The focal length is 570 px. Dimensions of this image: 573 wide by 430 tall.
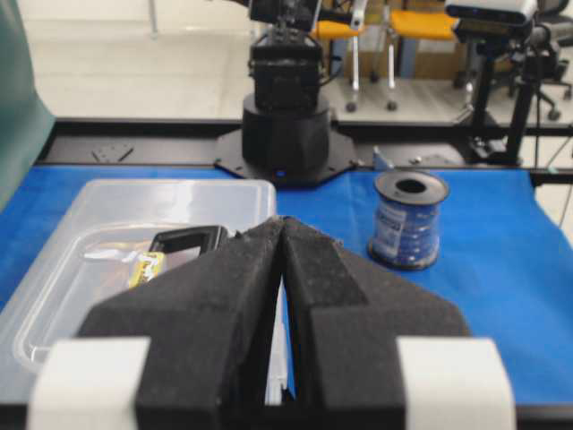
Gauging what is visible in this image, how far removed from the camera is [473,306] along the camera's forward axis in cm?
11.0

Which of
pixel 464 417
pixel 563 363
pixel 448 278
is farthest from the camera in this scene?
pixel 448 278

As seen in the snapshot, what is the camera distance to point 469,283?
0.111 m

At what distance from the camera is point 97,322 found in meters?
0.064

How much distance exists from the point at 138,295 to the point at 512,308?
0.201 ft

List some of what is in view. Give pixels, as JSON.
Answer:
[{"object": "box", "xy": [135, 225]}]

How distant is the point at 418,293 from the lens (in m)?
0.073

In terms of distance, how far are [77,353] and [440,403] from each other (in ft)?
0.121

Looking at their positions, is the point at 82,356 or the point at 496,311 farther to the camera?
the point at 496,311

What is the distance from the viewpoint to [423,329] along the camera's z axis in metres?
0.062

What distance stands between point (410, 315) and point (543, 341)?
37 millimetres

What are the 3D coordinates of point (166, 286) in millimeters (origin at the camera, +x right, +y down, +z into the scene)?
(-15, 10, 76)

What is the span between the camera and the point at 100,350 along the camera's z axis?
0.059m

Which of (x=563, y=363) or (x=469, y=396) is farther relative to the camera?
(x=563, y=363)

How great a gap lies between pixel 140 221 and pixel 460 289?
517mm

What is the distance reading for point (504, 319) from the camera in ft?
0.317

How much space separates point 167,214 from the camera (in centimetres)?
61.1

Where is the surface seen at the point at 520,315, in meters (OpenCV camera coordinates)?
(0.039, 0.017, 0.092)
